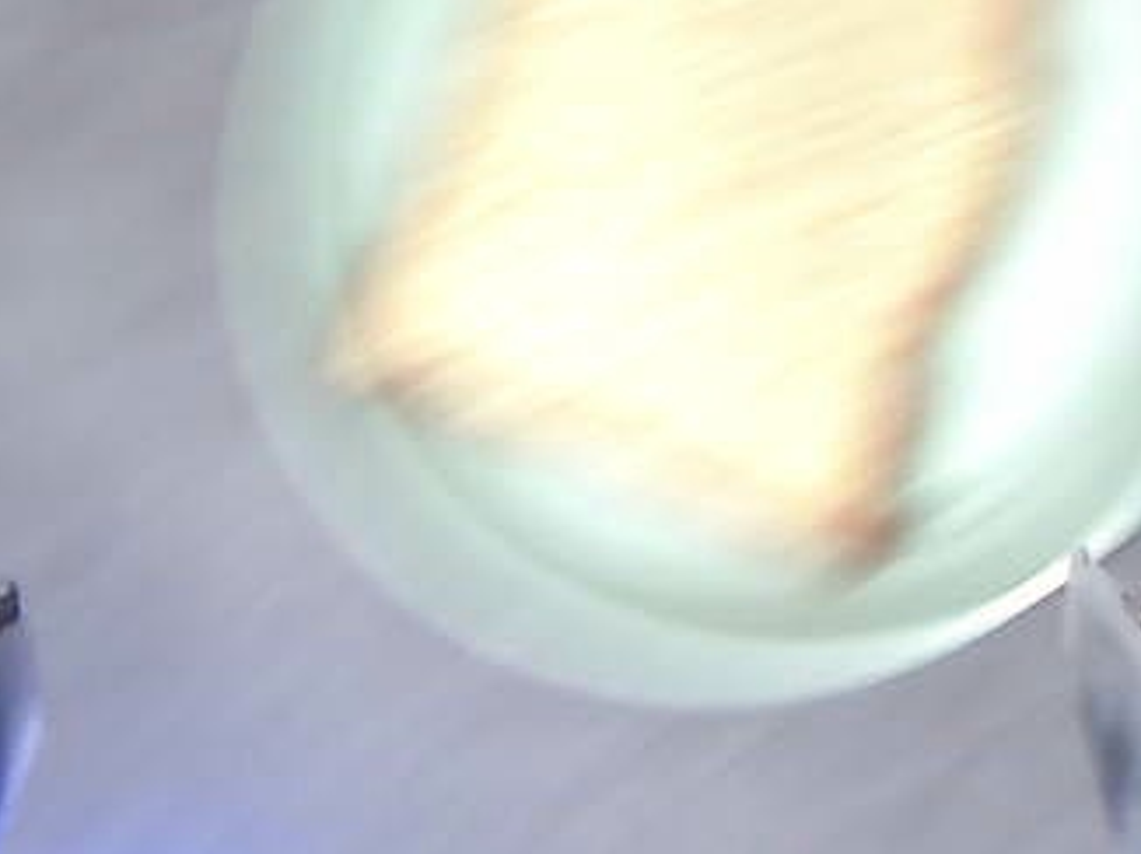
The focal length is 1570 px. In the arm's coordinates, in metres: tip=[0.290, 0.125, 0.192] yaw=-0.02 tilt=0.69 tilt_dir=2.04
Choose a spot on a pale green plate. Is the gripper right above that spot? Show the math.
Pale green plate: at (1111, 337)
Going straight down, the gripper lands at: (889, 661)
Gap right in the picture ~ 0.043 m
Gap up in the picture ~ 0.058 m
Picture right, in the arm's axes = (cos(yaw), sin(yaw)) = (cos(-0.02), sin(-0.02)) = (1.000, -0.020)
Picture up, in the arm's axes = (-sin(yaw), cos(yaw)) = (0.020, 1.000)
Move = gap right * picture right + gap up * picture up = 0.043 * (1.000, -0.020) + 0.058 * (0.020, 1.000) = (0.044, 0.057) m
Goal = tip + move = (0.290, 0.125) + (0.044, 0.057) = (0.334, 0.182) m
Length of the move = sqrt(0.044**2 + 0.057**2) = 0.072 m
Lined up (within 0.02 m)? 0.072 >= 0.02, so no
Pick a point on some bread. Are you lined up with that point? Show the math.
Bread: at (715, 180)
Going straight down, the gripper lands at: (889, 661)
Gap right in the picture ~ -0.027 m
Gap up in the picture ~ 0.089 m
Picture right, in the arm's axes = (cos(yaw), sin(yaw)) = (cos(-0.02), sin(-0.02)) = (1.000, -0.020)
Picture up, in the arm's axes = (-sin(yaw), cos(yaw)) = (0.020, 1.000)
Move = gap right * picture right + gap up * picture up = -0.027 * (1.000, -0.020) + 0.089 * (0.020, 1.000) = (-0.025, 0.090) m
Goal = tip + move = (0.290, 0.125) + (-0.025, 0.090) = (0.265, 0.215) m
Length of the move = sqrt((-0.025)**2 + 0.090**2) = 0.093 m
Lined up (within 0.02 m)? 0.093 >= 0.02, so no
